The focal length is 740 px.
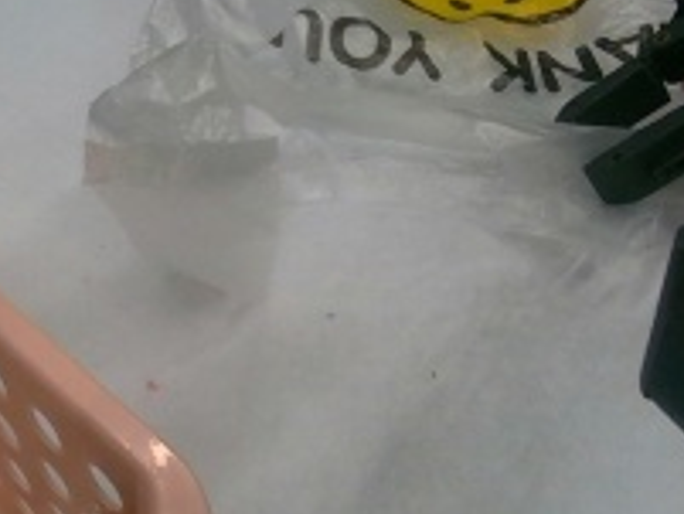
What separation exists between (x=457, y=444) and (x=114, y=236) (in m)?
0.129

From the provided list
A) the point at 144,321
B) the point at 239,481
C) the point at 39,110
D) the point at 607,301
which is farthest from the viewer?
the point at 39,110

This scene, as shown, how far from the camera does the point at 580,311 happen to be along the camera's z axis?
24.9cm

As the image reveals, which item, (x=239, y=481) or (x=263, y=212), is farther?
(x=263, y=212)

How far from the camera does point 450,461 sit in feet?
0.660

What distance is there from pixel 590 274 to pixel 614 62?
0.146 metres

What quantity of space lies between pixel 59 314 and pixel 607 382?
0.546ft

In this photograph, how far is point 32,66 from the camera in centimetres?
31.1

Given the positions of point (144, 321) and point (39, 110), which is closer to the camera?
point (144, 321)

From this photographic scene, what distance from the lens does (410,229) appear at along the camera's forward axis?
26.7cm

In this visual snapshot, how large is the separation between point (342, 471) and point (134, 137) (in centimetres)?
15.7

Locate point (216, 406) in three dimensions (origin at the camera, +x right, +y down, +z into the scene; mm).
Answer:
(-35, 42, 203)

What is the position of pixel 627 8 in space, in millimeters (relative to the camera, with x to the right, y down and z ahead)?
(143, -126, 405)

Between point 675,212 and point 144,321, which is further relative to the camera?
point 675,212

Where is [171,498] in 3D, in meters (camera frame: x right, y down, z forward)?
(-0.023, 0.032, 0.095)

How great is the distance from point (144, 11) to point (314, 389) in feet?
0.754

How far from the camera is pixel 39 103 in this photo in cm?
29.3

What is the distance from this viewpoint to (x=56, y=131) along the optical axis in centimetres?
28.1

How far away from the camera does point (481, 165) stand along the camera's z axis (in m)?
0.298

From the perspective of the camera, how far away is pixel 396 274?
250 millimetres

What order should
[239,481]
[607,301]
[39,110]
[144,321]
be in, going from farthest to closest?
[39,110] → [607,301] → [144,321] → [239,481]

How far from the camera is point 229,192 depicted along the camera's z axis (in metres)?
0.268

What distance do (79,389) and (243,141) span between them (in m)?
0.192
